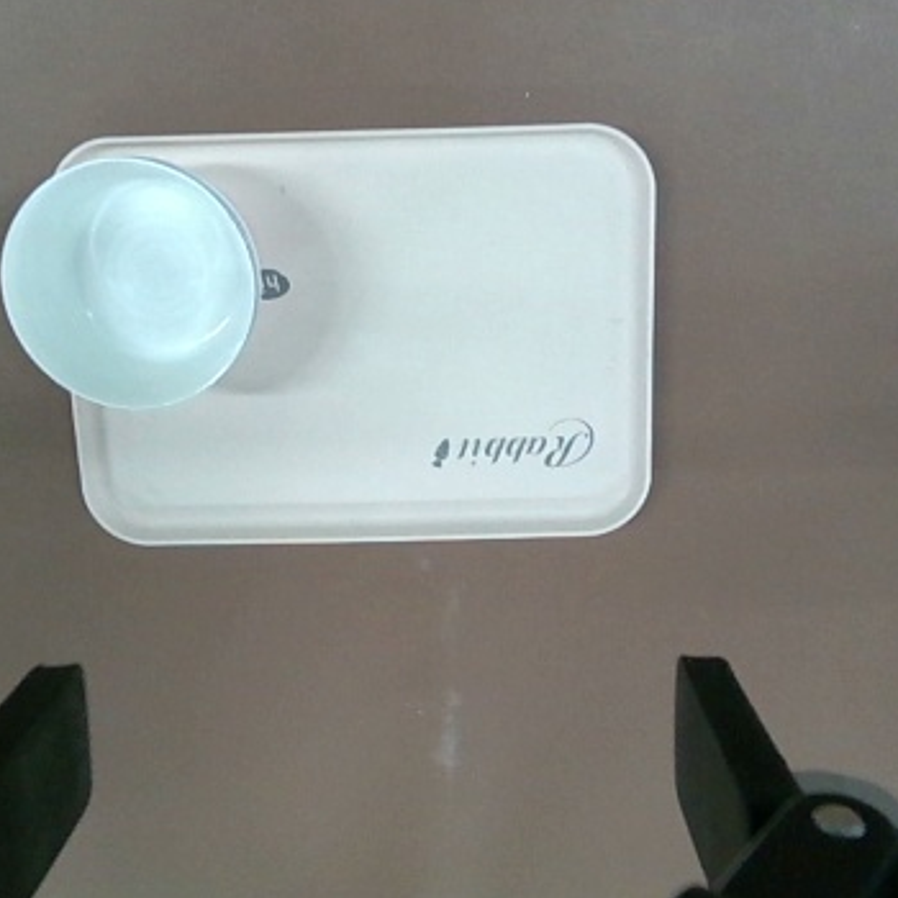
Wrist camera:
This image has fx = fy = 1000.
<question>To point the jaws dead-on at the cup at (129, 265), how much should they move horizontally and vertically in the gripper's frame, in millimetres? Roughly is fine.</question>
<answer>152 mm to the left, then 52 mm up.</answer>
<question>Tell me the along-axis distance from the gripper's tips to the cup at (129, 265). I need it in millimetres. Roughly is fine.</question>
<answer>344 mm.</answer>
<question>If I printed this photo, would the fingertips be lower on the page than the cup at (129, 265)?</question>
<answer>Yes.</answer>
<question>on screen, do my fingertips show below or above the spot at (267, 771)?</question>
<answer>Above.</answer>
